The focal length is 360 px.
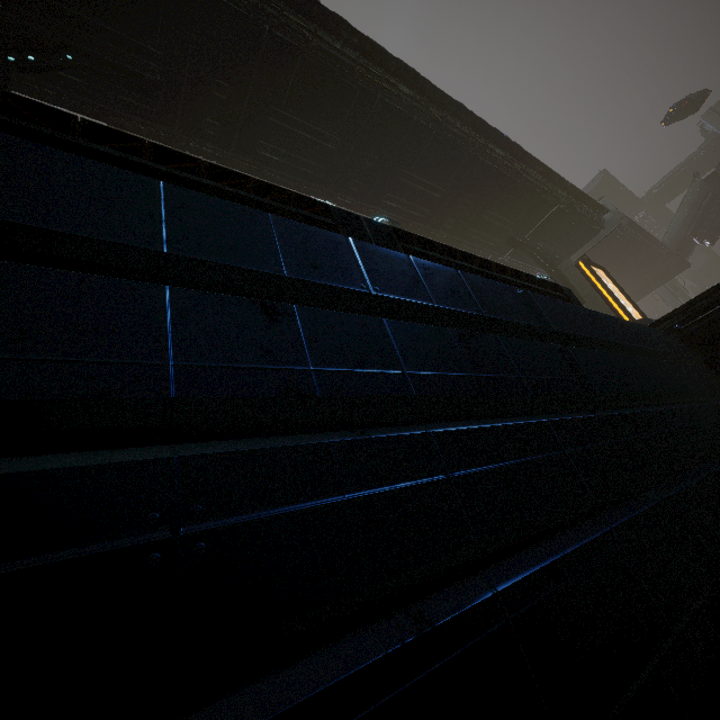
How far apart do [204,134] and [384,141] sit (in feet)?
22.0

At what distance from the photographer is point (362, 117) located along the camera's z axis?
13398 mm

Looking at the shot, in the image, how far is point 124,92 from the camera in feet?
35.3

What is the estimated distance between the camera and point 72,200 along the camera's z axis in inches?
75.7

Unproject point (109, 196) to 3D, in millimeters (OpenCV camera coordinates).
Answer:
(-1441, -942, 2072)

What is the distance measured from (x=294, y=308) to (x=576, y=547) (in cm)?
250

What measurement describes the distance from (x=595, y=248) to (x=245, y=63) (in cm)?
3115

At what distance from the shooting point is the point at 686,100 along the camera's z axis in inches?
1204

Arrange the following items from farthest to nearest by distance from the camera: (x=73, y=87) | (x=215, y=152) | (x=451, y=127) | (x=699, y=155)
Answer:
(x=699, y=155) > (x=451, y=127) > (x=215, y=152) > (x=73, y=87)

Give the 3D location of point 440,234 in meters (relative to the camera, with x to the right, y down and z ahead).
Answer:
(4.45, -6.94, 19.92)

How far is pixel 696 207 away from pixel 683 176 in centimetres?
2231

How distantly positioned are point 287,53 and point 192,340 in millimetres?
13302

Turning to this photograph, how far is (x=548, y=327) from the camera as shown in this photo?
4.66m

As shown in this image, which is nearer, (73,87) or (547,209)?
(73,87)

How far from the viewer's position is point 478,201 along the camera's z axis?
1861 cm

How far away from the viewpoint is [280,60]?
11234 millimetres

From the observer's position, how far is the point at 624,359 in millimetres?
5543

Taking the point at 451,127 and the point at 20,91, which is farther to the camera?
the point at 451,127

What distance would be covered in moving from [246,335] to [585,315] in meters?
5.72

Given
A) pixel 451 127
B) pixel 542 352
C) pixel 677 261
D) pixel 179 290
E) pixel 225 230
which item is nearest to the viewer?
pixel 179 290

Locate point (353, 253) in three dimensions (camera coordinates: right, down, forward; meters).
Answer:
(-0.05, -0.92, 3.13)

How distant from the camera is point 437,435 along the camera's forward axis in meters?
2.36

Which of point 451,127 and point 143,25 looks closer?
point 143,25
